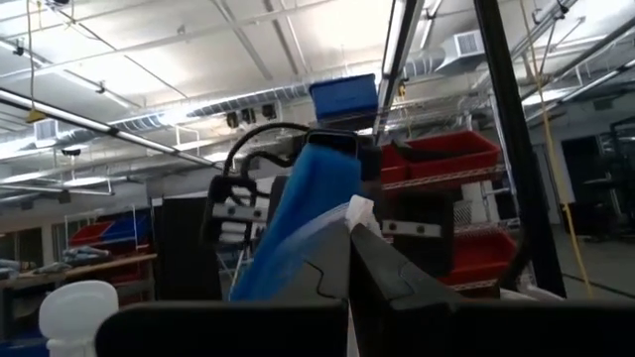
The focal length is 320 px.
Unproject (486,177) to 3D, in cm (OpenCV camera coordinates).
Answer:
(101.3, -2.6, 193.8)

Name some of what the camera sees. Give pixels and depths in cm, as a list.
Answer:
- blue strip (301, 220): 14.2 cm

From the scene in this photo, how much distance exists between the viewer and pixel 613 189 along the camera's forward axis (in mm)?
4792

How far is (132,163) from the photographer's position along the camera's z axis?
17.357ft

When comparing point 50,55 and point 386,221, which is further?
point 50,55

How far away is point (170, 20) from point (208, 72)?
2.805ft

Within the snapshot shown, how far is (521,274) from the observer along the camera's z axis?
641 millimetres

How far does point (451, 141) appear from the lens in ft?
6.87

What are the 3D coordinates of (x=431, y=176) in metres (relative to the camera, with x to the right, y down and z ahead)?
(0.674, -0.032, 1.940)

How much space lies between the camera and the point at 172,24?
2989mm

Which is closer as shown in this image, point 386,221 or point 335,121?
point 386,221

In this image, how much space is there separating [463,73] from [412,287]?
4514mm

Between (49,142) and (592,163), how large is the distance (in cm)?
771.8

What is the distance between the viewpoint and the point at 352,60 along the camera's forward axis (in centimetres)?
389.2

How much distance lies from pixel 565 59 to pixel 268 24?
3.92 m

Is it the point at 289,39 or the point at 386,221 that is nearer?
the point at 386,221

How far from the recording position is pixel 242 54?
355.4cm

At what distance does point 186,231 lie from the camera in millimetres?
4314
